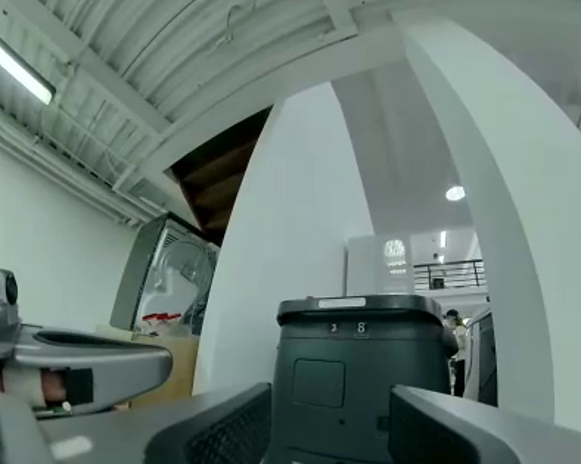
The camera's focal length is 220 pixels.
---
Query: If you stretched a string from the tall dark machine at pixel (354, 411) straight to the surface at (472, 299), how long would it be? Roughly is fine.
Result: 4.9 meters.
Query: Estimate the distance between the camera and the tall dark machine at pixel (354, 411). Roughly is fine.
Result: 0.4 meters.
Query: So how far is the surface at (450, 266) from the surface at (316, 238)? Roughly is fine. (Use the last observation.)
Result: 5.2 meters.
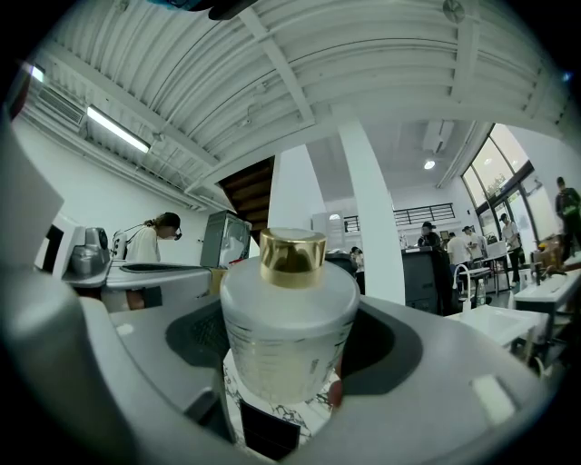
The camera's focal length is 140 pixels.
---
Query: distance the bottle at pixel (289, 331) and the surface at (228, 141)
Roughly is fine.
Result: 2.3 meters.
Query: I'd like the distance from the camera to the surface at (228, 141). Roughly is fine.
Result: 1.7 meters.
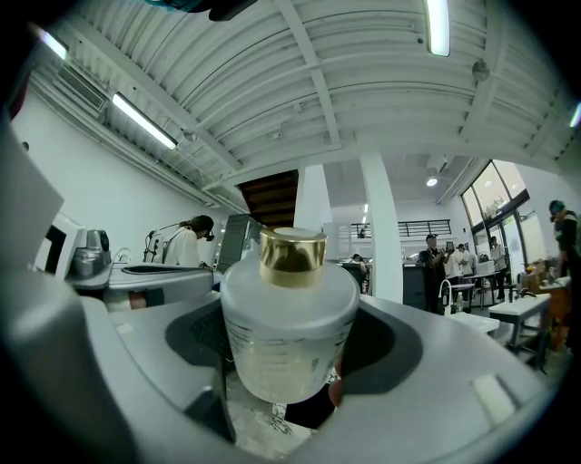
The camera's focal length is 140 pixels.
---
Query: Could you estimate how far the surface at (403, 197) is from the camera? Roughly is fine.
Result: 5.4 meters.
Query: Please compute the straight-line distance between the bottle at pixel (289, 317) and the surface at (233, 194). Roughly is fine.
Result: 3.4 meters.
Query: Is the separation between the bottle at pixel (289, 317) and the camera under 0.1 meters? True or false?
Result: True.
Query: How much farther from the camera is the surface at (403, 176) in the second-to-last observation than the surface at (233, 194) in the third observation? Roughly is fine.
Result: 1.8 meters.
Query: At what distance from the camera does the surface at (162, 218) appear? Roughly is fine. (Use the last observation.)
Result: 2.3 meters.
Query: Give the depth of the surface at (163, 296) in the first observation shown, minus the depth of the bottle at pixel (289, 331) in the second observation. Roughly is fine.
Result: 1.3 meters.
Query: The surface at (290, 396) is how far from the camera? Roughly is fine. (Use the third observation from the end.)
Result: 0.5 meters.
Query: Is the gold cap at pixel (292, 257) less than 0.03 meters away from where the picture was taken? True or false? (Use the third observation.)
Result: False.
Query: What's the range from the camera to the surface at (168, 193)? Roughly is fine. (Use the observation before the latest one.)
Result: 2.3 meters.
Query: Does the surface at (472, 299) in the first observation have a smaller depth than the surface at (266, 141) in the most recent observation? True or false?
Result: False.
